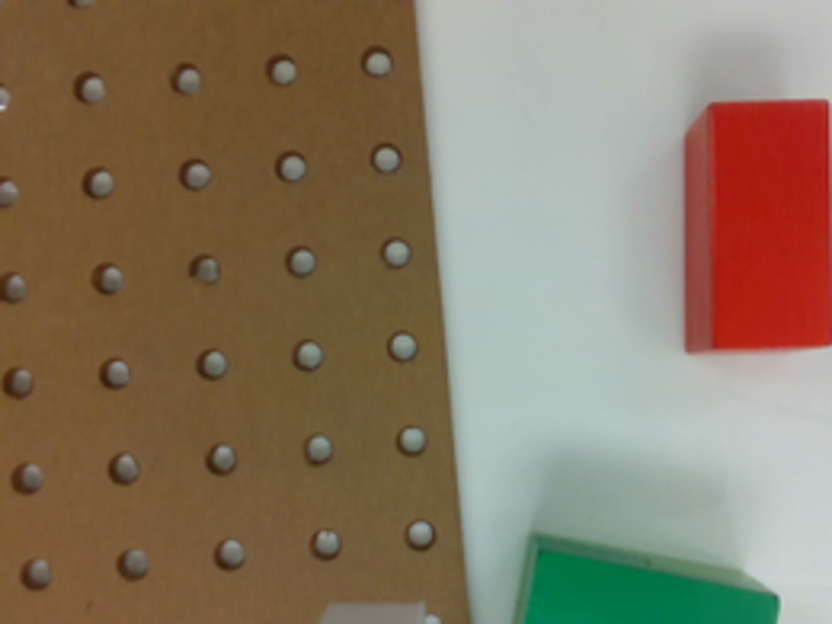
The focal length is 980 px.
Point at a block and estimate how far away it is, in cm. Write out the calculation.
Location: (756, 155)
Opposite edges: (758, 104), (758, 347)
Size in pixels = 347 − 104 = 243 px
Actual size ≈ 5.7 cm
Distance from the camera = focal length × actual size ÷ size in pixels = 980 × 5.7 ÷ 243 = 23.0 cm
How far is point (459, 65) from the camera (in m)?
0.26
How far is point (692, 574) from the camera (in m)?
0.23
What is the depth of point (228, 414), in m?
0.25
